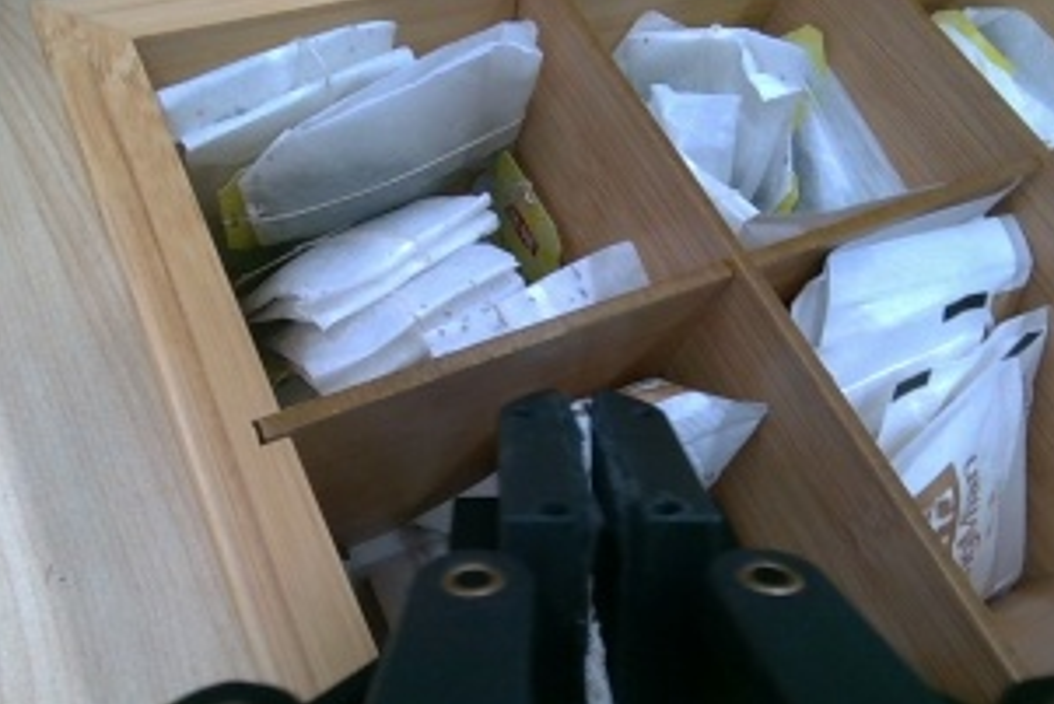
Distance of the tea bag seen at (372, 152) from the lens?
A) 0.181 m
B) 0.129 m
B)

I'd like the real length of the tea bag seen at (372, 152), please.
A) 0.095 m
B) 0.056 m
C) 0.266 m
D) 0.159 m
B)

